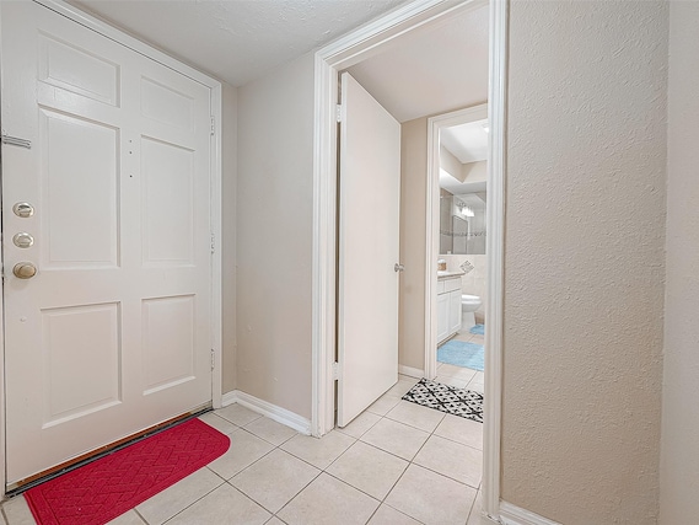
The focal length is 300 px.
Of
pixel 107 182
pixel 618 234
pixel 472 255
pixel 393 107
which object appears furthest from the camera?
pixel 472 255

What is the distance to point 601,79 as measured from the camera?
972mm

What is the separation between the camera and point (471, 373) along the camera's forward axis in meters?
2.64

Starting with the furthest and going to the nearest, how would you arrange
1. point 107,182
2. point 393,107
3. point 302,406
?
point 393,107, point 302,406, point 107,182

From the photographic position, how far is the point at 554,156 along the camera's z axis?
3.39ft

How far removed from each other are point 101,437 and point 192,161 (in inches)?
59.6

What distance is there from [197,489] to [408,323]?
1799 mm

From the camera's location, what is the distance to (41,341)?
1227 millimetres

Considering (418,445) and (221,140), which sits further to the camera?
(221,140)

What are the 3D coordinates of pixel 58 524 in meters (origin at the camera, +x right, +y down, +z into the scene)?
(-1.05, 0.94, 1.03)

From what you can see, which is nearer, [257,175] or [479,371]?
[257,175]

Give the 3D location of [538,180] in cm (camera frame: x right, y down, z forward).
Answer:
(65, -28, 106)

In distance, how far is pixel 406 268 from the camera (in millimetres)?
2561

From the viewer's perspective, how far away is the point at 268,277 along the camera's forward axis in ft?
6.07

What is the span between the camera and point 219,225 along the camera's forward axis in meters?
1.89

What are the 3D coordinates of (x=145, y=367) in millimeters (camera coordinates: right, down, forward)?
(-1105, 564, 1573)

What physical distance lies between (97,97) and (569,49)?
1955 mm

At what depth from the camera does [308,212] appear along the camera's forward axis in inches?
65.8

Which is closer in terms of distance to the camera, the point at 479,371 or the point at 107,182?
the point at 107,182

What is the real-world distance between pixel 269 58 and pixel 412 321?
2.10 metres

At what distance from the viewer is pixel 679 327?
0.80m

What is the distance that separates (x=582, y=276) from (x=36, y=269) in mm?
2077

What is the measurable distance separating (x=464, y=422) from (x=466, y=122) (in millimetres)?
2143
